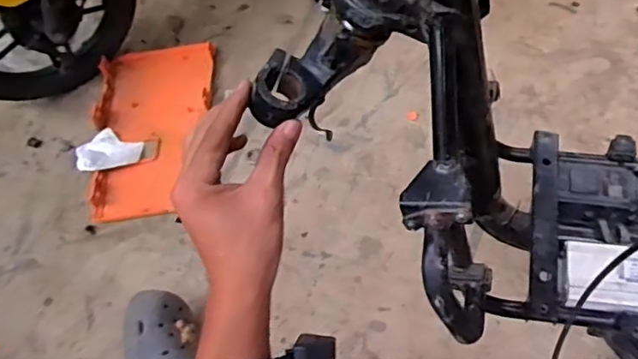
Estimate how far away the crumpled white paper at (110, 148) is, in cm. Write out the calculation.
Edge pixels: (75, 154), (144, 143)
Physical size ~ 12.7 cm
Size in the image = sqrt((144 - 75)**2 + (154 - 143)**2) = 70 px
Focal length ~ 580 px
Depth = focal length * physical size / size in the image = 580 * 12.7 / 70 = 105.2 cm
